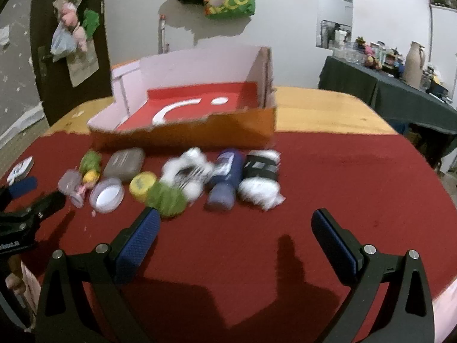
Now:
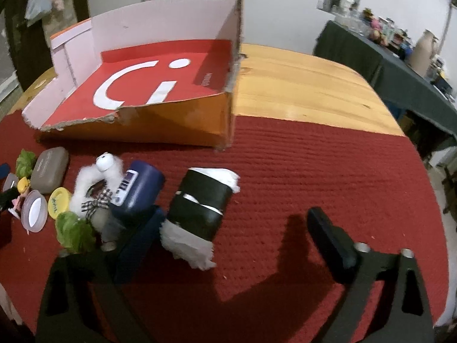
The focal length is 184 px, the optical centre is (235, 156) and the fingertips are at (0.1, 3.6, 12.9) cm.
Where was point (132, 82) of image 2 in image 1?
[185, 113]
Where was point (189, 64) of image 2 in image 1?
[227, 101]
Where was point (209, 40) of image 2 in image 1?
[239, 83]
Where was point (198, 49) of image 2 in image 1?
[232, 89]
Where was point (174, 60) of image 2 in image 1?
[214, 98]
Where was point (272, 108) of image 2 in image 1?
[294, 126]
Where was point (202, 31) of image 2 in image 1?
[234, 75]
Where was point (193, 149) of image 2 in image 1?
[247, 148]
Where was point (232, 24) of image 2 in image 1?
[259, 70]
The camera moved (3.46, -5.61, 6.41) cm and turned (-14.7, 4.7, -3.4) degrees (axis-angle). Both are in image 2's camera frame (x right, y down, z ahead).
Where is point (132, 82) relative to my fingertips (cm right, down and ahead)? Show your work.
In image 1: (185, 113)
Lens distortion: too large to triangulate
Depth ≈ 20.8 cm
Right of the camera ≈ -13.9 cm
Down from the camera ≈ -10.1 cm
From the fingertips = (right, down, depth) - fingertips = (-13.9, -10.1, 20.8) - (0.1, 3.6, 12.9) = (-14.0, -13.7, 7.9) cm
Between the fingers? no
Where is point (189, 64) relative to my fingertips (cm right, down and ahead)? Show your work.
In image 1: (227, 101)
Lens distortion: too large to triangulate
Depth ≈ 23.4 cm
Right of the camera ≈ -6.5 cm
Down from the camera ≈ -13.2 cm
From the fingertips = (right, down, depth) - fingertips = (-6.5, -13.2, 23.4) - (0.1, 3.6, 12.9) = (-6.6, -16.8, 10.5) cm
Between the fingers? no
